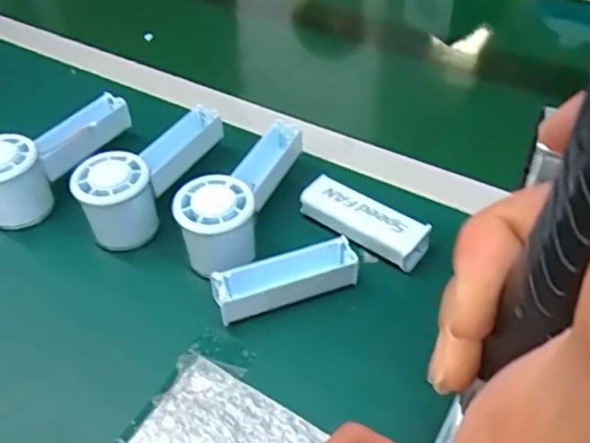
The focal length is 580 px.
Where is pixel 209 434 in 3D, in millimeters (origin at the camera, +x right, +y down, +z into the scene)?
(-52, 130, 352)

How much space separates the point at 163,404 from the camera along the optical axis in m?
0.364

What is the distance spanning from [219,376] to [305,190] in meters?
0.166

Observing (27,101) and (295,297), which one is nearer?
(295,297)

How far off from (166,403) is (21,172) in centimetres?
21.6

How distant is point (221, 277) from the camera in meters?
0.397

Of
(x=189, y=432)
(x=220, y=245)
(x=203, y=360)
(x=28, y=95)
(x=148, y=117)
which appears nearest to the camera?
(x=189, y=432)

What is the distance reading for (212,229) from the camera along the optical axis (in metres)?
0.402

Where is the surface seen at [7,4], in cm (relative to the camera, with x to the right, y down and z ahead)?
(-42.3, -32.0, 85.0)

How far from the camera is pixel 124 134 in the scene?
0.550 m

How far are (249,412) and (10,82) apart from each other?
0.795 metres

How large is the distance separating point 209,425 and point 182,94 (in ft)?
1.247

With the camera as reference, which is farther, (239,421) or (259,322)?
(259,322)

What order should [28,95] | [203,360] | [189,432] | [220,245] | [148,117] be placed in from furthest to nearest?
[28,95] > [148,117] > [220,245] > [203,360] > [189,432]

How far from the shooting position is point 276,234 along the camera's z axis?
0.480 meters

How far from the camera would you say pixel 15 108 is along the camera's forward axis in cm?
100.5

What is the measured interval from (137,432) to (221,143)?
0.281 m

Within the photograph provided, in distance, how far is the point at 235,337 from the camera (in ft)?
1.347

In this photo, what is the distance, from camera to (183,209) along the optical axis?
1.347 feet

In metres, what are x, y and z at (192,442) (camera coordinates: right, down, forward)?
(-0.062, 0.133, 0.347)

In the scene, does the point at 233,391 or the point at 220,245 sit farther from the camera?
the point at 220,245

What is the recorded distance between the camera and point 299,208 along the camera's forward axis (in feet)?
1.568
